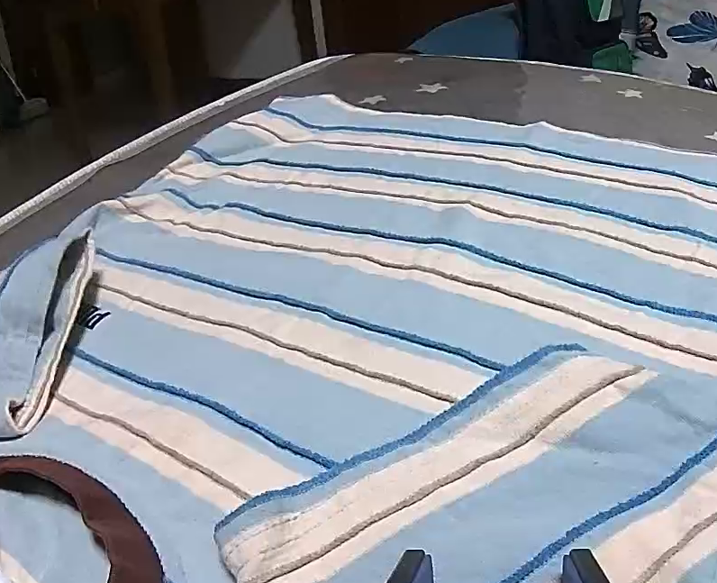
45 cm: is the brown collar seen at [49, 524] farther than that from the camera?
Nope
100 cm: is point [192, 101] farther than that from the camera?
Yep
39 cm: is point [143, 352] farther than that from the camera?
Nope
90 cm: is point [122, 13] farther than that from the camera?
Yep
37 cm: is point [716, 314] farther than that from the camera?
Nope
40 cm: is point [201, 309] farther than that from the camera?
Nope
